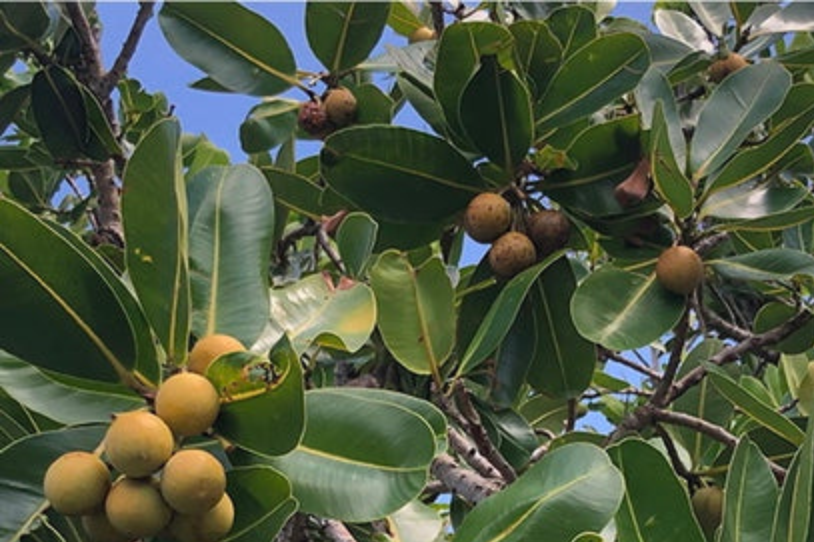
In this photo, does the green leaf @ (x=363, y=453) lie less than 1500 millimeters from the point the shot was taken from?
[A] Yes
[B] No
Answer: [A]
depth of the round fruit @ (x=139, y=443)
[A] 847 millimeters
[B] 499 millimeters
Answer: [A]
Let me know whether the cluster of fruit @ (x=153, y=467) is farther from the camera than 660 millimeters.
[A] Yes
[B] No
Answer: [A]
How much distance lies between the cluster of fruit @ (x=153, y=467) and the round fruit @ (x=139, y=443), point to point?
[A] 14 millimeters
[B] 30 millimeters
[C] 63 millimeters
Answer: [A]
